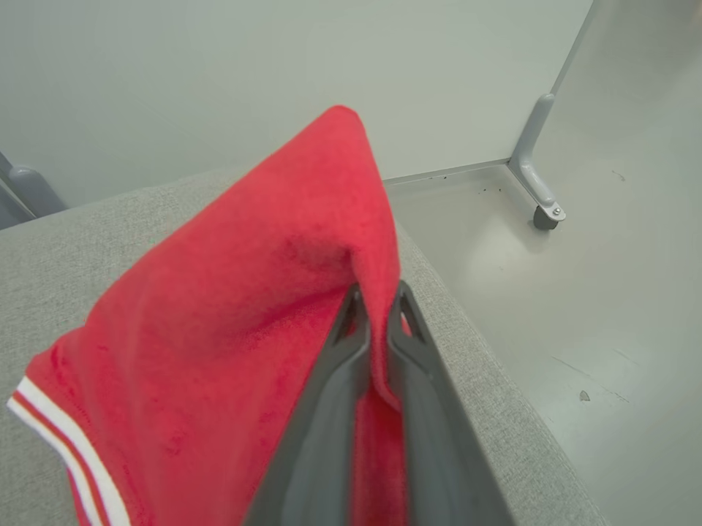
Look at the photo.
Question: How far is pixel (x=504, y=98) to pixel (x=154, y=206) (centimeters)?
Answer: 73.7 cm

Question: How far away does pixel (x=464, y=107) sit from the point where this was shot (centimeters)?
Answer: 74.7 cm

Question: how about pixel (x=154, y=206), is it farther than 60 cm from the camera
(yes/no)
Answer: no

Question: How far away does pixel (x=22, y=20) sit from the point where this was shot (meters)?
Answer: 0.419 m

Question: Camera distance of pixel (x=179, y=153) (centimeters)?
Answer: 62.5 cm

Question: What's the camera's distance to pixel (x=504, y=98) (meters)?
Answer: 0.766 m

